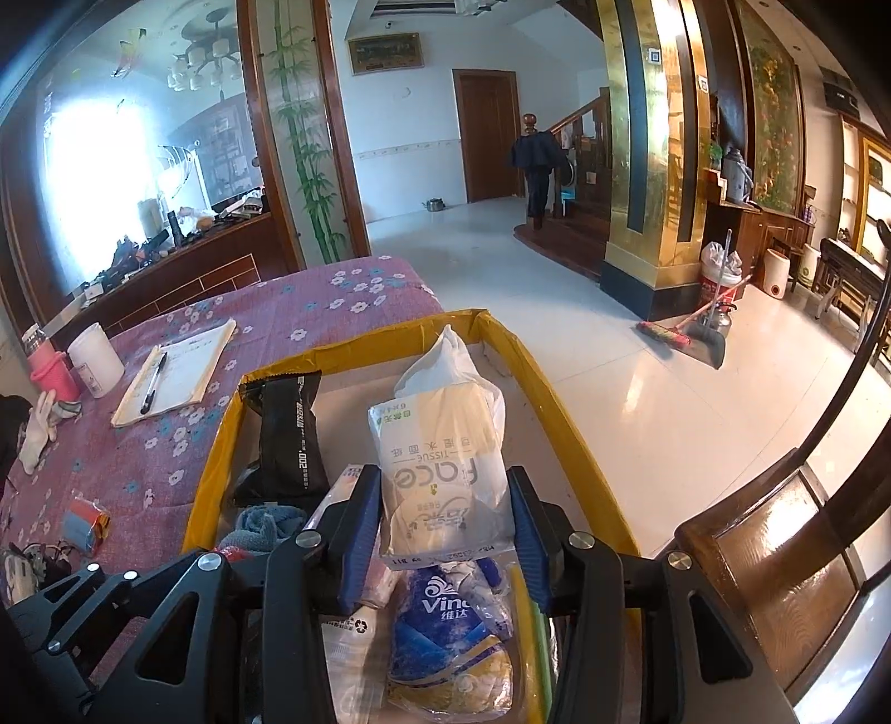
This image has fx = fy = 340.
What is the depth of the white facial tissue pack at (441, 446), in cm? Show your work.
True size ≈ 4.5 cm
Opposite edges: (377, 452), (502, 441)
Size in pixels = √((502 − 377)² + (452 − 441)²) = 125 px
Depth = focal length × true size / size in pixels = 340 × 4.5 / 125 = 12.2 cm
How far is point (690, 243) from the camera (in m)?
1.409
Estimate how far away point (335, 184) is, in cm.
104.3
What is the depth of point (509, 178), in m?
4.122
